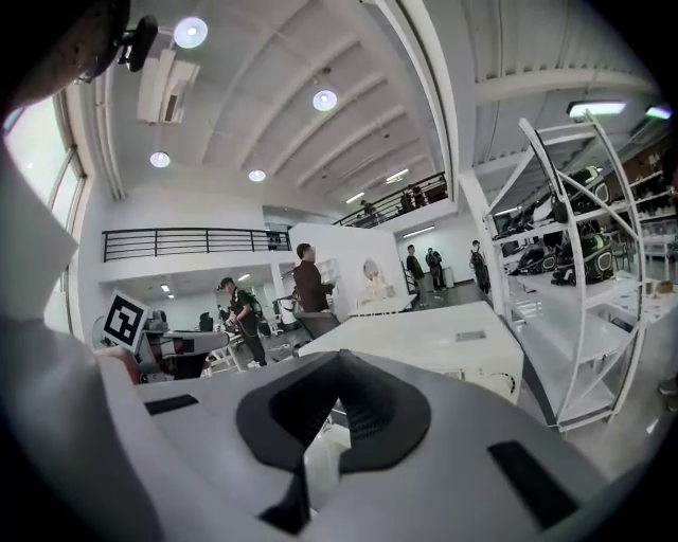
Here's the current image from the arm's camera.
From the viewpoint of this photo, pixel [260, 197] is 529 centimeters away.
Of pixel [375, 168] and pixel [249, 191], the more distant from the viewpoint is pixel [375, 168].
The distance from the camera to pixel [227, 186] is 442 centimeters.
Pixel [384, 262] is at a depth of 385 centimeters.
